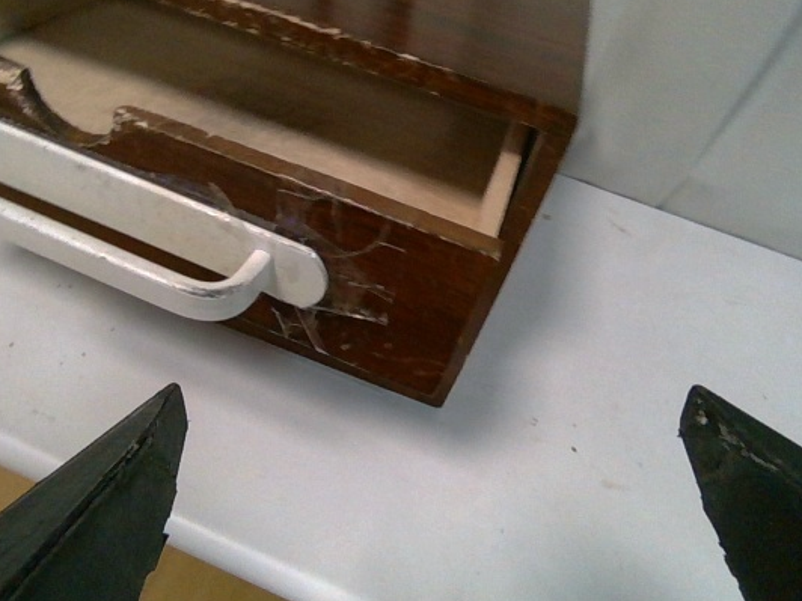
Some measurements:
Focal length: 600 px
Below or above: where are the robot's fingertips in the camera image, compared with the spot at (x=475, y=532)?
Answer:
above
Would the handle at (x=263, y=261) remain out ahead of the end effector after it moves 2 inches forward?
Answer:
yes
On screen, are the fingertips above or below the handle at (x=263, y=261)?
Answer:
below
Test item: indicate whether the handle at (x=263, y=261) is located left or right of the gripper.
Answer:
left
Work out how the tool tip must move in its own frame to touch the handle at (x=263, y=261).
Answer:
left by 1.8 inches, down by 1.3 inches, forward by 4.1 inches
